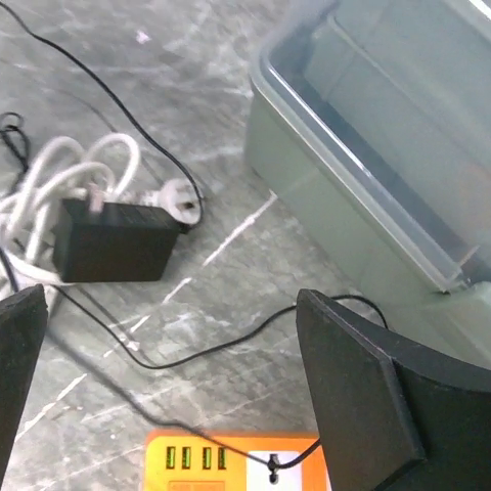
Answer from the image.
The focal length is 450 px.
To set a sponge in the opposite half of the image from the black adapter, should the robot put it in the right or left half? Right.
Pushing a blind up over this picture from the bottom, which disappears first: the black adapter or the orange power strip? The orange power strip.
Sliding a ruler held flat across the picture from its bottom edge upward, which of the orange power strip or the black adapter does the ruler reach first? The orange power strip.
